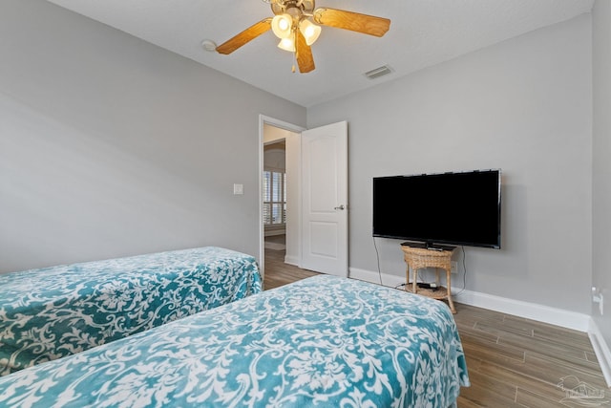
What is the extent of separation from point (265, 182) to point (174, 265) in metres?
5.72

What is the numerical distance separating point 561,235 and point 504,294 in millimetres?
700

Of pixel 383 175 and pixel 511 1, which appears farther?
pixel 383 175

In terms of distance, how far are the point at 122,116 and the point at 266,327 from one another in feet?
7.57

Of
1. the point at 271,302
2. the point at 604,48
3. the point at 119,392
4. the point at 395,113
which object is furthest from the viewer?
the point at 395,113

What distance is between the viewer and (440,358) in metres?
0.92

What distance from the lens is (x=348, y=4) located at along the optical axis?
6.28 feet

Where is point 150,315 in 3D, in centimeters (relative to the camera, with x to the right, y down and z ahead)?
(-100, 72, 163)

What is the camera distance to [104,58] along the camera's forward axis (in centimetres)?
216

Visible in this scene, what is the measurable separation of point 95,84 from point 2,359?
6.48ft

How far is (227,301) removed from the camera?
2037 millimetres

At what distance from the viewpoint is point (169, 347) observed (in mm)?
838

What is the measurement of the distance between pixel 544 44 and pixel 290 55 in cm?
225

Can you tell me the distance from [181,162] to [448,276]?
2856 mm

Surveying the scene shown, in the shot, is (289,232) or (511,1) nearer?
(511,1)

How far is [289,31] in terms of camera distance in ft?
5.57

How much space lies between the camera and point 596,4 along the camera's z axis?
6.09 ft

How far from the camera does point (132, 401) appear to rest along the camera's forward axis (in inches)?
23.9

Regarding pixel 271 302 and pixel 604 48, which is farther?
pixel 604 48

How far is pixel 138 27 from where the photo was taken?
2.20m

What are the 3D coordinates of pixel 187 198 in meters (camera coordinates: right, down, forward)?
(-1.23, -0.06, 2.66)

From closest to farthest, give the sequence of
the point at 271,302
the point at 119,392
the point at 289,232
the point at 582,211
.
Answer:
the point at 119,392 < the point at 271,302 < the point at 582,211 < the point at 289,232

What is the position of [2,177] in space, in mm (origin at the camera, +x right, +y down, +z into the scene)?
(-2065, -182, 1735)
